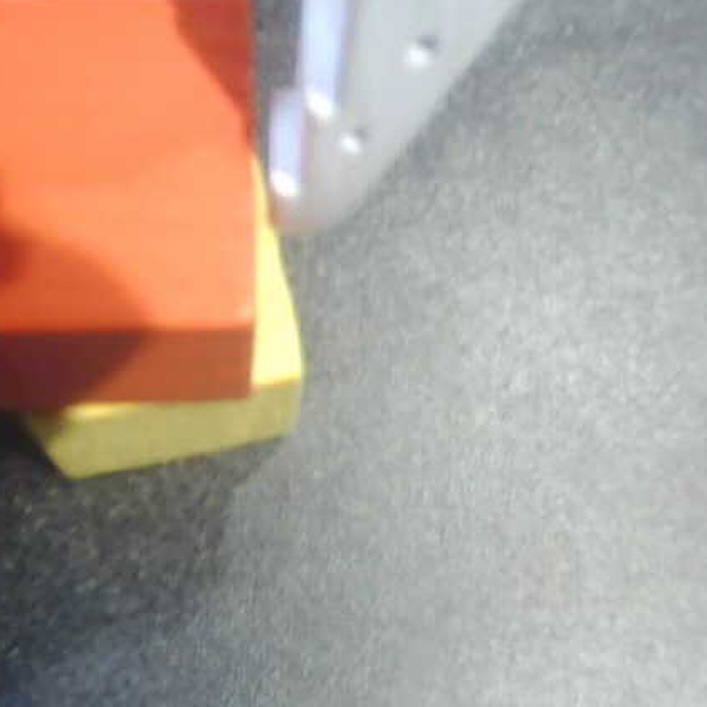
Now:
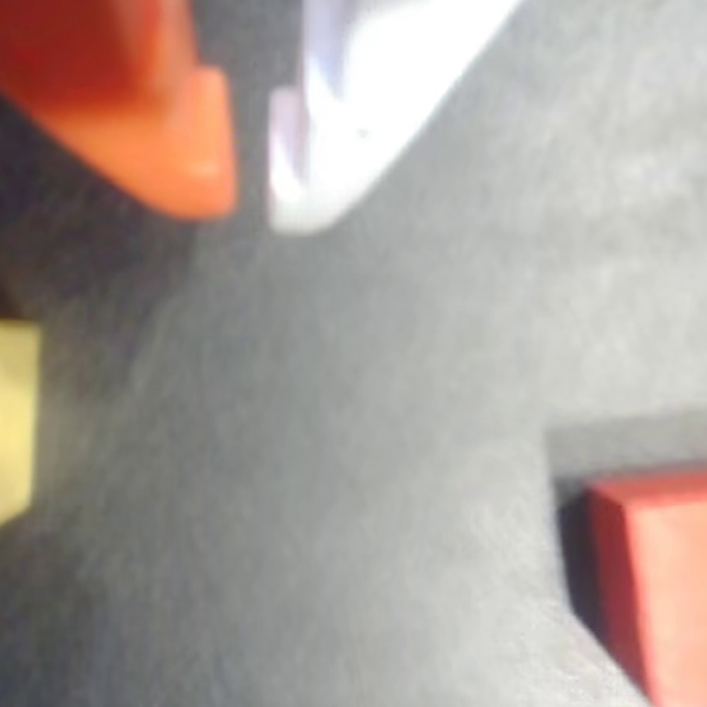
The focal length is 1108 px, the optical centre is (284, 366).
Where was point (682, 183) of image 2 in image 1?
out of view
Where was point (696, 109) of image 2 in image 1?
out of view
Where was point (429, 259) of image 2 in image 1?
[645, 41]
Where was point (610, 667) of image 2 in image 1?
out of view
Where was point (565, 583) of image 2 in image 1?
out of view
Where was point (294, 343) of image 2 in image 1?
[533, 155]
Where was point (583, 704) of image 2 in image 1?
out of view
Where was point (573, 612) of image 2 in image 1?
out of view
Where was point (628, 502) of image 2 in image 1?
out of view
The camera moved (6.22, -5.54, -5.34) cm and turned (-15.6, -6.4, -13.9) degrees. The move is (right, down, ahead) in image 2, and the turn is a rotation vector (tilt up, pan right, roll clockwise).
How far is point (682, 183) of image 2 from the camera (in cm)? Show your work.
Match in image 1: out of view, so can't triangulate
Depth ≈ 19.0 cm
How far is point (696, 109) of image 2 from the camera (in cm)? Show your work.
Match in image 1: out of view, so can't triangulate
Depth ≈ 19.0 cm
